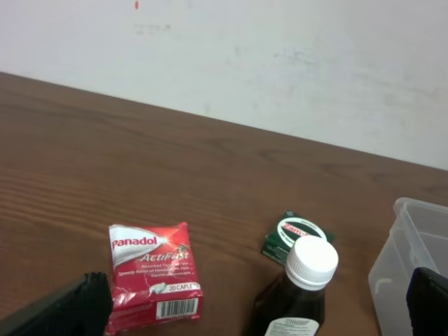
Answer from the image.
Operator: Along the tool's pointing axis, how far past the tip is the small green box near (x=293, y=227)?
Robot: About 21.7 cm.
Operator: quick check: the white cap left or right of the tool tip
Robot: That's right.
Operator: left or right of the gripper, the small green box?
Robot: right
Operator: distance camera the white cap
Robot: Depth: 19.5 cm.
